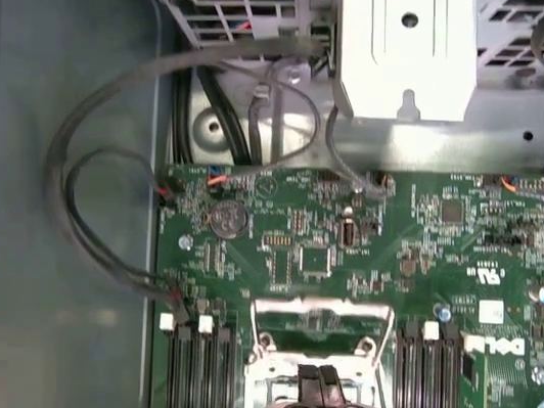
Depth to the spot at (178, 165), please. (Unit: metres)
Around 0.231 metres
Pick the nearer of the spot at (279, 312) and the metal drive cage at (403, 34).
The metal drive cage at (403, 34)
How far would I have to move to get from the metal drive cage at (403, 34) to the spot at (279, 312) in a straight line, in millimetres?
Around 149 millimetres
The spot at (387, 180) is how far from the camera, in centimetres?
Around 21.9 centimetres
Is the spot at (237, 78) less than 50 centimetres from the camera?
Yes
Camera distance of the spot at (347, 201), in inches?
Around 8.7 inches
